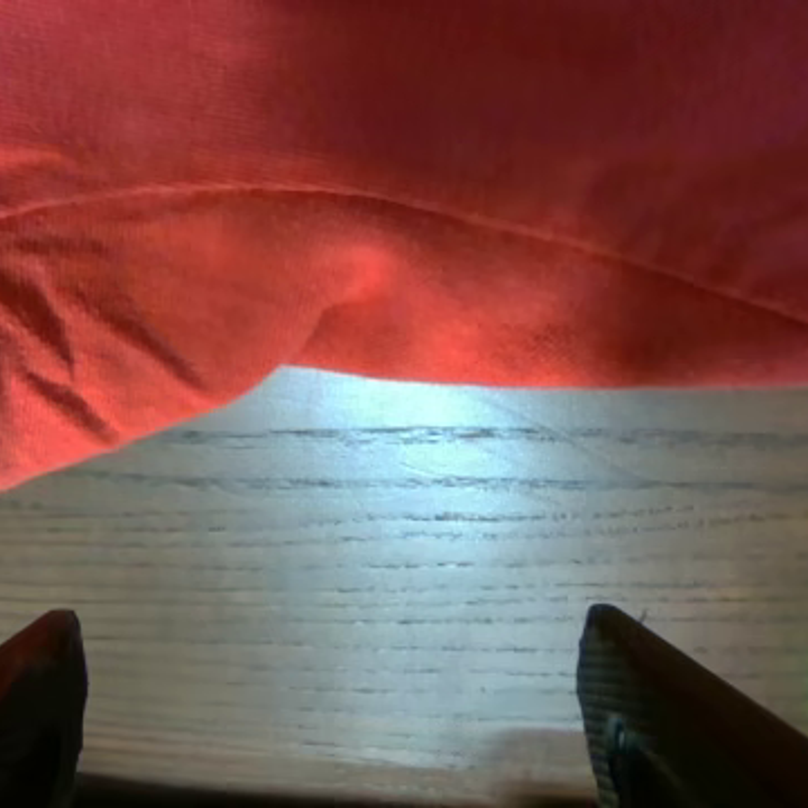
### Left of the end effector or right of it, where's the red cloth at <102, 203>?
Going by the photo, left.

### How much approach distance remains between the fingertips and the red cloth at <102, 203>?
Something like 3.7 cm.

